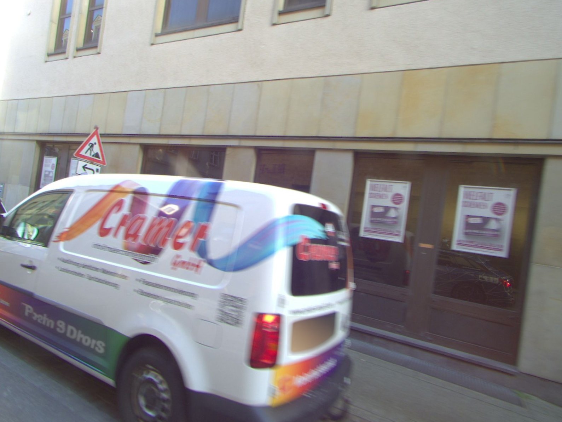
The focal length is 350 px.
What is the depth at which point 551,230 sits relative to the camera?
14.2ft

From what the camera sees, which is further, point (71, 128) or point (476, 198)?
point (71, 128)

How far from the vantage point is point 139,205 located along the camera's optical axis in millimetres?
2670

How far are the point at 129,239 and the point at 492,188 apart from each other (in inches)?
179

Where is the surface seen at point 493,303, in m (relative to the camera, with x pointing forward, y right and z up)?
(4.65, 2.78, -1.17)

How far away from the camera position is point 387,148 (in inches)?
206

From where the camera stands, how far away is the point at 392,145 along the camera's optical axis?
5206mm

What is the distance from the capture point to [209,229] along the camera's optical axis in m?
2.31

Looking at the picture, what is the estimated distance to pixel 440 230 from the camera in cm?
498

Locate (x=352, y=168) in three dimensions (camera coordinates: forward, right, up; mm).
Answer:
(5494, 1104, 631)

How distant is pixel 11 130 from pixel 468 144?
12053 mm

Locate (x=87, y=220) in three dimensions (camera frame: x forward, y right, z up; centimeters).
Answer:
(288, -163, -8)

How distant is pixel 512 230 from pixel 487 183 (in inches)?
26.3

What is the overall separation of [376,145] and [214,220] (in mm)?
3657

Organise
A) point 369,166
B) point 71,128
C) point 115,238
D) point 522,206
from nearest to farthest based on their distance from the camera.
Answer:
point 115,238
point 522,206
point 369,166
point 71,128

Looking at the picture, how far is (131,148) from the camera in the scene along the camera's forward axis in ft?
25.7

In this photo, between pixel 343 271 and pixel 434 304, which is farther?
pixel 434 304

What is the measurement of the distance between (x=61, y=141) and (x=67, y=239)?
7.62 metres

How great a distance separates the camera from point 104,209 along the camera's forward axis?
283 cm

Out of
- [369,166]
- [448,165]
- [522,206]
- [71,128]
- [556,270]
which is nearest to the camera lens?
[556,270]

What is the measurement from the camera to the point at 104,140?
8.11 meters

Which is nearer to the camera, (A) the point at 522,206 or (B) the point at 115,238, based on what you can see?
(B) the point at 115,238

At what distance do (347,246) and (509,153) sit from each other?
10.2ft
